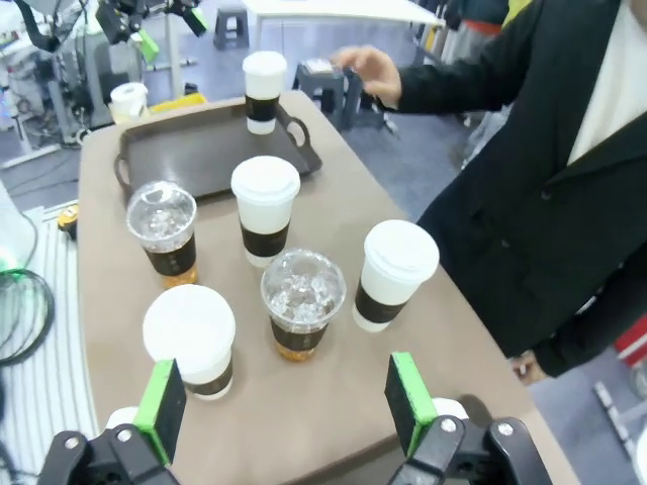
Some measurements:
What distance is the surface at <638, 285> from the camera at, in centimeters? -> 42.6
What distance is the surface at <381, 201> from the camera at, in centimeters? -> 70.8
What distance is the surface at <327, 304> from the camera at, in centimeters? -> 36.1
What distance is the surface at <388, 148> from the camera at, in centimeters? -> 238.3
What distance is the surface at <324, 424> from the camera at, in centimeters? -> 43.4
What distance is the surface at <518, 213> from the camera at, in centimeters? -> 51.9
